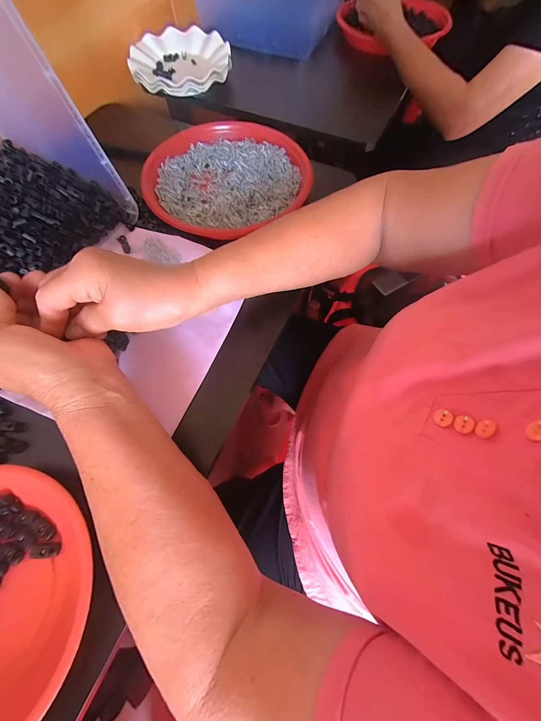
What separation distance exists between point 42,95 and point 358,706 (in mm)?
534

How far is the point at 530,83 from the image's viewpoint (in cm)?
45.0

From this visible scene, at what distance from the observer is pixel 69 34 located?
1.533 ft

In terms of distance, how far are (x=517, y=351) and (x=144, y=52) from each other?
0.776m

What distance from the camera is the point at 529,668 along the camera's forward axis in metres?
0.109

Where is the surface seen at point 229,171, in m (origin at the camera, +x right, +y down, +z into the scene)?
(-0.062, -0.287, 0.412)

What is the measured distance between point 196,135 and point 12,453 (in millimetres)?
502

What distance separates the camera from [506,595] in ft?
0.408

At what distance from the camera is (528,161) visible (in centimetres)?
18.2

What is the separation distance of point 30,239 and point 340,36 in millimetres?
711

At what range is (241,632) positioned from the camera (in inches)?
7.14

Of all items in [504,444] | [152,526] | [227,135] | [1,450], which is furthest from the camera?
[227,135]

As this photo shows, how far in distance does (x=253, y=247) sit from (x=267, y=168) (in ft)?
0.799

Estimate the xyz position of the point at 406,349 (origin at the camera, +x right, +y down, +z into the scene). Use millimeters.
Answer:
(113, -9, 225)

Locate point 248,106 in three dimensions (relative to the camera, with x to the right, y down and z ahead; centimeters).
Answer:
(-5.1, -58.6, 62.7)

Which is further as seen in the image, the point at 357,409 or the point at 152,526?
the point at 357,409

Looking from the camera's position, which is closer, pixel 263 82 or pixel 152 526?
pixel 152 526

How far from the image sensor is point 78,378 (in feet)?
0.660

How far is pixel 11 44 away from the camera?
241 millimetres

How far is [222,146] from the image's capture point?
43.2cm

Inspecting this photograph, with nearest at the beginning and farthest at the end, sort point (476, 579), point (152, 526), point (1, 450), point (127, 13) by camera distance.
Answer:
point (476, 579) < point (152, 526) < point (1, 450) < point (127, 13)

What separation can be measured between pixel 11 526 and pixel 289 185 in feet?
1.649
